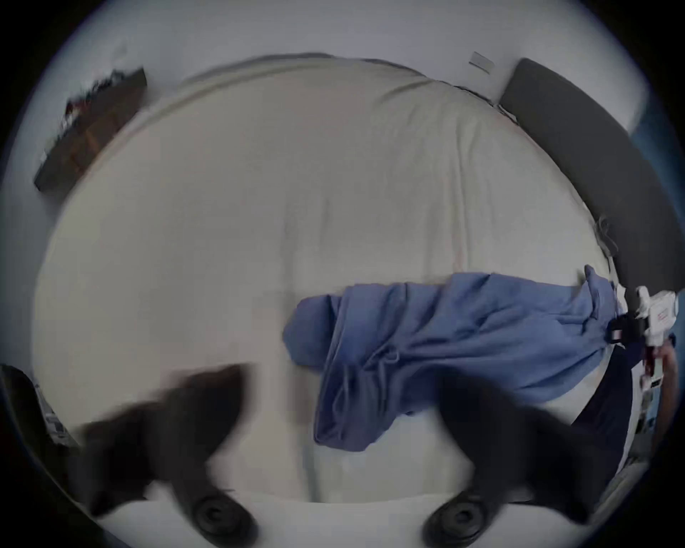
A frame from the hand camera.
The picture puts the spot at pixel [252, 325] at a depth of 4.7 inches.
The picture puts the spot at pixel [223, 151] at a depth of 6.9 inches.
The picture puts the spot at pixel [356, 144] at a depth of 7.9 inches.
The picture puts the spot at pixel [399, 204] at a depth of 6.7 inches.
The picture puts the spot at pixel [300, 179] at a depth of 6.6 inches.
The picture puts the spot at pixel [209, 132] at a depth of 7.5 inches.
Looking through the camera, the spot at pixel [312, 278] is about 5.3 inches away.
